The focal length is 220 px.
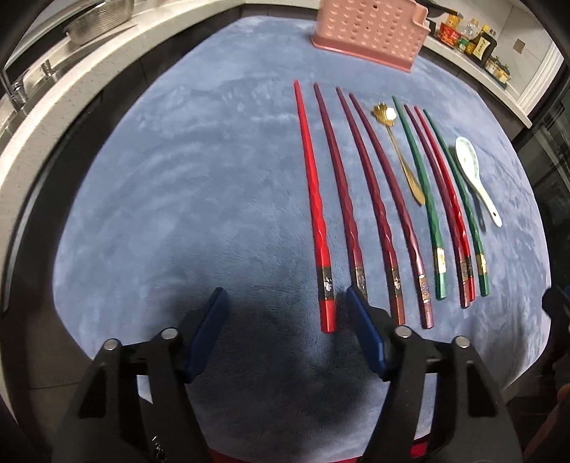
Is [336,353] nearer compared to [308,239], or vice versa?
[336,353]

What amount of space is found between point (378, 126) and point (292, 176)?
116 millimetres

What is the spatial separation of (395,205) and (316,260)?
80 millimetres

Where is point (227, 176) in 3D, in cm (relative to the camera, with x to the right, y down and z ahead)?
(-4.2, -3.9, 15.1)

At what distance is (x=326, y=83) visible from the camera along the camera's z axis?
8.32 inches

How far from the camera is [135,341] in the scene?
0.343ft

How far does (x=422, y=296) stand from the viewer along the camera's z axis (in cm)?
12.8

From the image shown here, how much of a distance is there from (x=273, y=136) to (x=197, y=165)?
6.5cm

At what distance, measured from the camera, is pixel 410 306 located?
0.127m

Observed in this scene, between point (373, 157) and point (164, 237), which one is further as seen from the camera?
point (373, 157)

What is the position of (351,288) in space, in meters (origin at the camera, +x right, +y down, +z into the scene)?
(0.036, 0.031, 0.113)

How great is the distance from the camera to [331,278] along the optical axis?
0.422 ft

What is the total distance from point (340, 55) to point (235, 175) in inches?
11.41

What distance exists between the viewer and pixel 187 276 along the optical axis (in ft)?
0.407

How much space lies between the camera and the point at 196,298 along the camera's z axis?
12.0cm

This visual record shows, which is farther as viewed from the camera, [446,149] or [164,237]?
[446,149]

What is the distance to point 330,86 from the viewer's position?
209 millimetres
